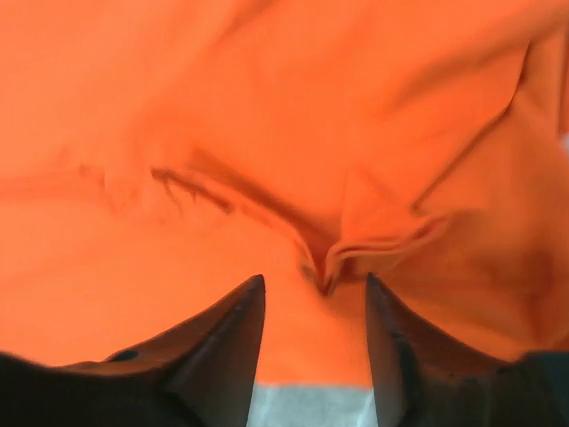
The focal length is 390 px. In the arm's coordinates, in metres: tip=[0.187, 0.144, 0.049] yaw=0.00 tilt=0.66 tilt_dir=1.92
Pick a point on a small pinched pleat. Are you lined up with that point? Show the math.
Small pinched pleat: pixel (335, 262)
Going straight down, the gripper lands at: (335, 261)
Gap right in the image: about 0.000 m
Gap up in the image: about -0.001 m
Image right, in the arm's axes = (cos(yaw), sin(yaw)) = (cos(0.00), sin(0.00)) = (1.000, 0.000)
Image up, in the arm's axes = (-sin(yaw), cos(yaw)) = (0.000, 1.000)
Move = gap right * image right + gap up * image up = 0.000 * (1.000, 0.000) + (-0.001) * (0.000, 1.000) = (0.000, -0.001) m
New position = tip + move = (0.187, 0.144) + (0.000, -0.001) = (0.187, 0.143) m
Distance to move = sqrt(0.000^2 + (-0.001)^2) = 0.001 m
Lined up (within 0.02 m)? 0.001 < 0.02, so yes
